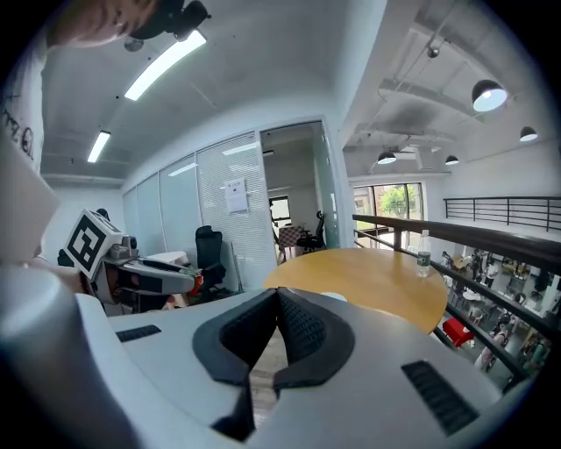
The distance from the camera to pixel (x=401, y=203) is 4182 millimeters.
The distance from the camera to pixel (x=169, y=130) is 1917 millimeters.
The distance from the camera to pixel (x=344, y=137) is 1594 millimeters.
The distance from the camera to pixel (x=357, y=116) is 1135 millimeters.
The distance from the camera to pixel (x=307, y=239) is 2854 millimeters.
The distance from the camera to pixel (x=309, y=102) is 1468 millimeters.
